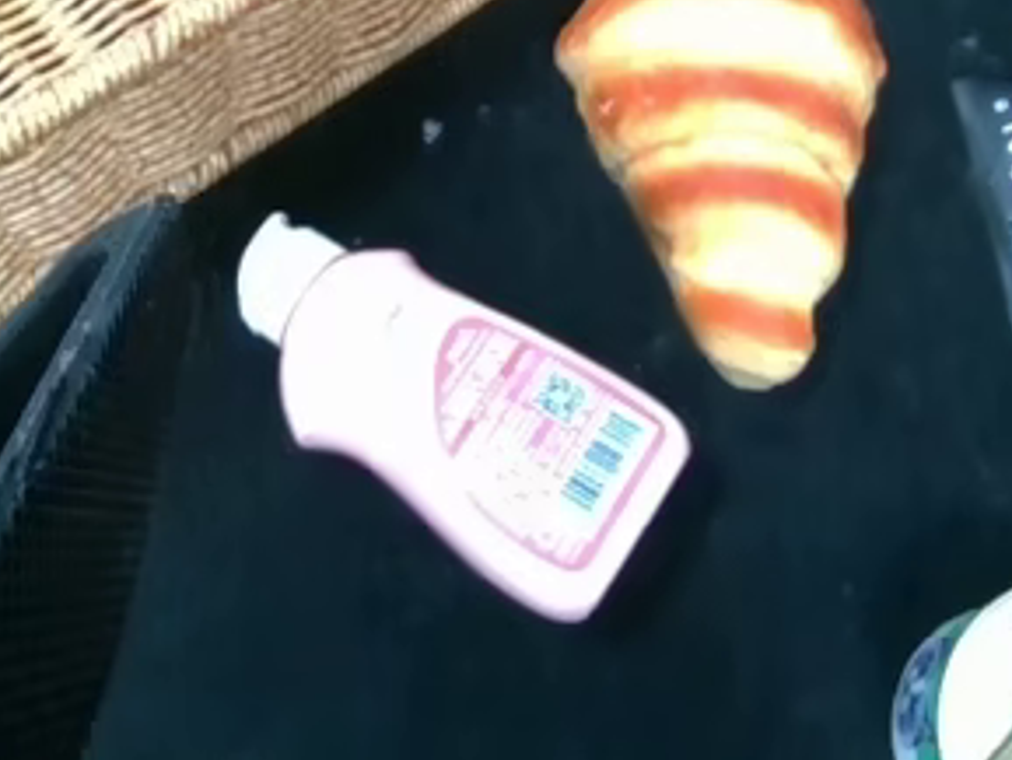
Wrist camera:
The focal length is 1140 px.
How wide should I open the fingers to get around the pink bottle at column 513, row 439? 4.5cm
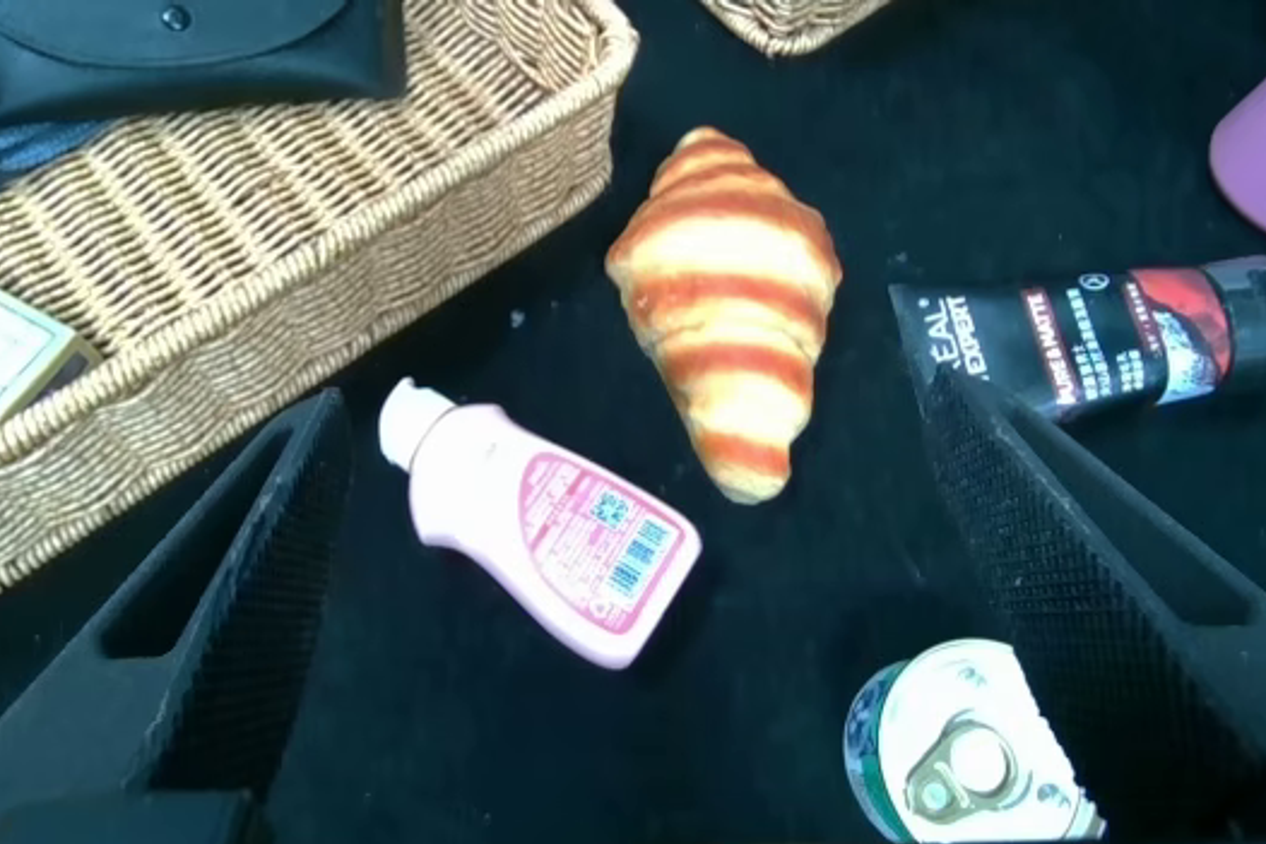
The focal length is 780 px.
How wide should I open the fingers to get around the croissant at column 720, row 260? 7.8cm
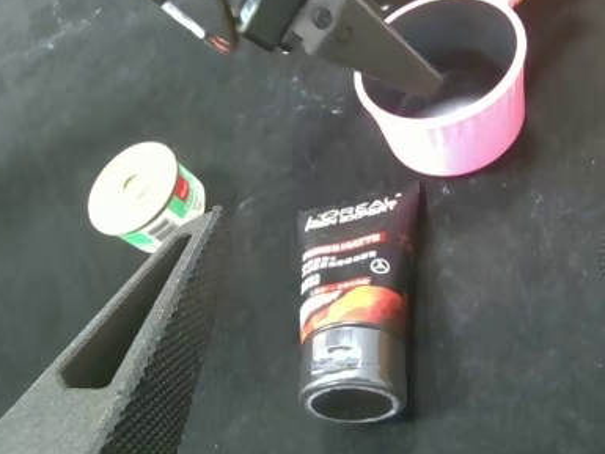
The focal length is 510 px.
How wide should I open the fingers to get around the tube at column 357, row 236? 5.1cm
